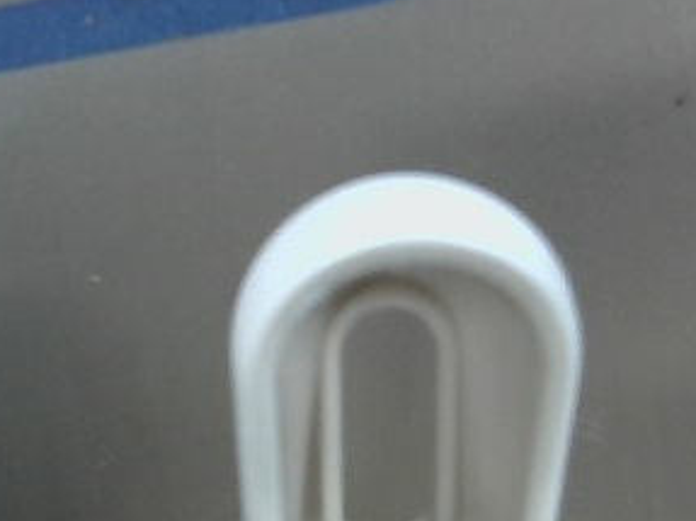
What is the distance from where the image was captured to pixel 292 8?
188mm

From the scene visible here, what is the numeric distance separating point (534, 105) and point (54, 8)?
0.080 metres

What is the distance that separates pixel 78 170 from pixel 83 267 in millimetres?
17

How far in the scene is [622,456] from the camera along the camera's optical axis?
0.205m

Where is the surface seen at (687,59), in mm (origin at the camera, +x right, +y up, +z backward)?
(55, 32, -192)

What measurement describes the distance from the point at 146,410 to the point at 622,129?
0.095 m

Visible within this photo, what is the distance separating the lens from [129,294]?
19.6 cm

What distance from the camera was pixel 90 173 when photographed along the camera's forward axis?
0.192m

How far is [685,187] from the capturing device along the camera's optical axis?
0.643 ft

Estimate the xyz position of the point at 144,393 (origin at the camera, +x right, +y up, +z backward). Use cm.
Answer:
(-3.6, -2.4, -19.9)

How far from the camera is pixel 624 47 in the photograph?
0.191 meters

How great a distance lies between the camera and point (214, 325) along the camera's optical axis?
197 mm

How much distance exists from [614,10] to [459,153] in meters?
0.033

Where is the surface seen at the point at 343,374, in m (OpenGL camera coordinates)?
(-0.001, -0.020, -0.199)

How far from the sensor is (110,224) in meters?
0.193

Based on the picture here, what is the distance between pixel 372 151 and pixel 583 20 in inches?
1.56

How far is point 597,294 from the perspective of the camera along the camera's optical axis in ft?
0.652

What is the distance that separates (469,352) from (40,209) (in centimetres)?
7.8
